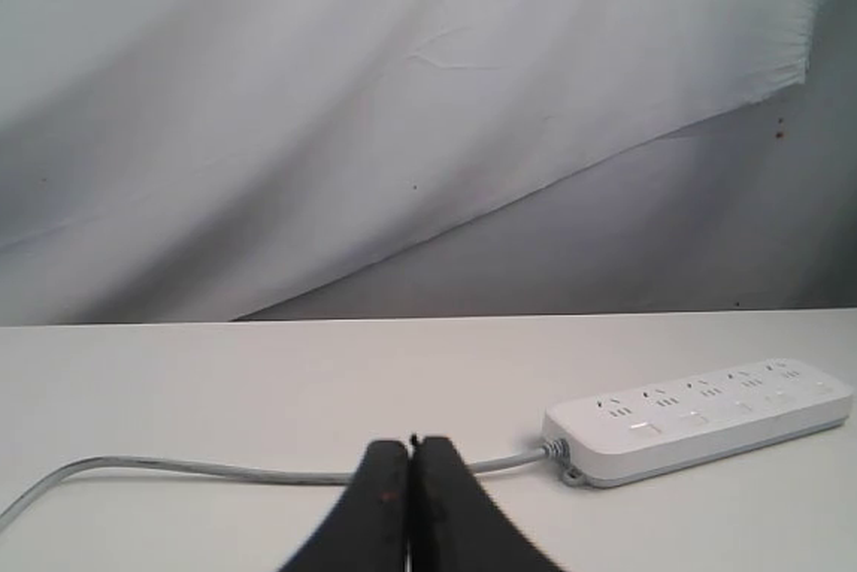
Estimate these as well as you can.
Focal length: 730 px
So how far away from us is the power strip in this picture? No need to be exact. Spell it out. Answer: Fifty-two centimetres
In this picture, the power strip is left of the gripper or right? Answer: Right
